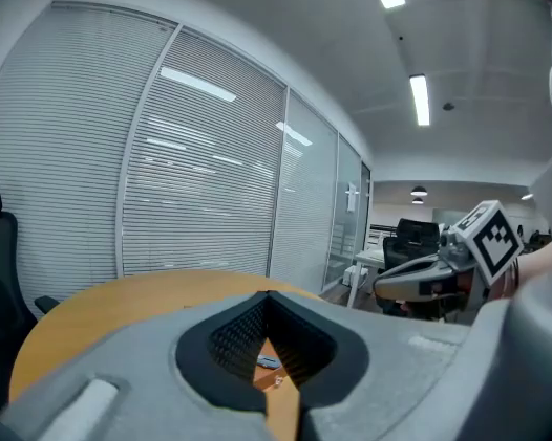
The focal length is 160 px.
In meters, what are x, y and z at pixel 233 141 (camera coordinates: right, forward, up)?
(-0.299, 1.020, 0.555)

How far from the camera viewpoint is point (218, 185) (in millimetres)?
990

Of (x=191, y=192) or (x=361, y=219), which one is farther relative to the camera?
(x=361, y=219)

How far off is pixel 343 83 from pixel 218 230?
3.16 metres

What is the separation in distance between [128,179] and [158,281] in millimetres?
540

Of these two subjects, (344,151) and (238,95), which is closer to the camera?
(238,95)

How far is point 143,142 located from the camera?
641mm

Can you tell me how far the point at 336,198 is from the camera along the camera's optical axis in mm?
2148

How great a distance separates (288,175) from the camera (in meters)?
1.43

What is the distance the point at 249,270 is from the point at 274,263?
0.894ft

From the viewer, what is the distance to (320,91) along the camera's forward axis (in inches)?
67.94

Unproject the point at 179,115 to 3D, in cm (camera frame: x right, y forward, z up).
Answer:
(-57.2, 74.6, 62.4)

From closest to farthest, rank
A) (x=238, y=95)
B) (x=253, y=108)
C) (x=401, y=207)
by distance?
(x=238, y=95) < (x=253, y=108) < (x=401, y=207)

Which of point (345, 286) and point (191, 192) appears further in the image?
point (345, 286)

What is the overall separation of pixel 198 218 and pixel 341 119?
254.0 cm

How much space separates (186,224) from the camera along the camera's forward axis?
872 millimetres

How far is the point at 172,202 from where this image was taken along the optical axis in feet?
2.64

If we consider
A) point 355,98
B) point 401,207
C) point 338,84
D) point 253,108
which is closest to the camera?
point 253,108

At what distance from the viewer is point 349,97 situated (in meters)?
2.36

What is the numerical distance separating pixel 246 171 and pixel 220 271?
71.9cm

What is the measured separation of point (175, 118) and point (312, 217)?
60.68 inches

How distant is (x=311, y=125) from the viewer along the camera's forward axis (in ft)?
5.30

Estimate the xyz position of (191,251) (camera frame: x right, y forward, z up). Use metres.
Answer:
(-0.525, 0.908, -0.199)
